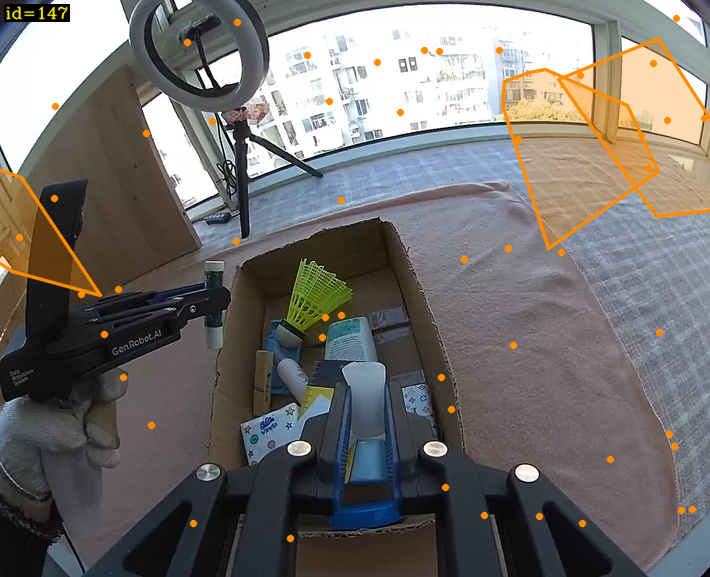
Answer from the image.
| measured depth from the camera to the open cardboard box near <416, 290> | 231mm. |
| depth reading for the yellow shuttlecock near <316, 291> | 263mm. |
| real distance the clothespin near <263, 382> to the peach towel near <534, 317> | 255mm. |
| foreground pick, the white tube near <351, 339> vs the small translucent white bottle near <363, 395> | The small translucent white bottle. |
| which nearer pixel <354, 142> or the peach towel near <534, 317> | The peach towel near <534, 317>. |
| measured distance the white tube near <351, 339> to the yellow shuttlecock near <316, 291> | 55mm. |
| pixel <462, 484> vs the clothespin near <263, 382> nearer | Pixel <462, 484>. |
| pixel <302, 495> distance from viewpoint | 60mm. |
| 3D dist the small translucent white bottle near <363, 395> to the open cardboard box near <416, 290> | 126mm. |
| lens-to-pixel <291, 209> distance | 499mm. |
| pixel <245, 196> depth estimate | 458mm. |
